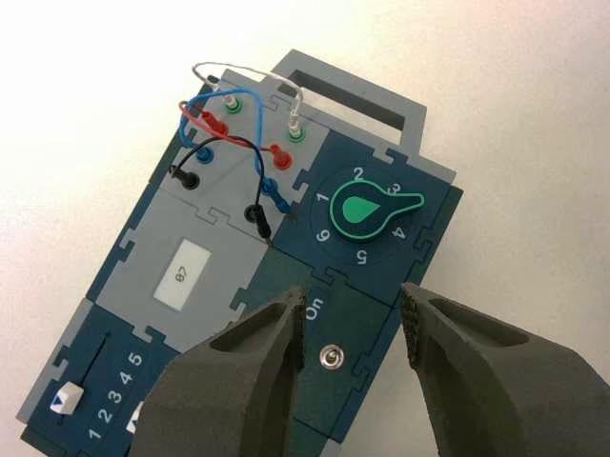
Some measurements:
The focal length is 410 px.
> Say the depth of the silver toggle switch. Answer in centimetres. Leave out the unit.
28.9
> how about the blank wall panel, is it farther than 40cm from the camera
blank wall panel not found
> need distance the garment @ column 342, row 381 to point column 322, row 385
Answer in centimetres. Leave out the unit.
not in this picture
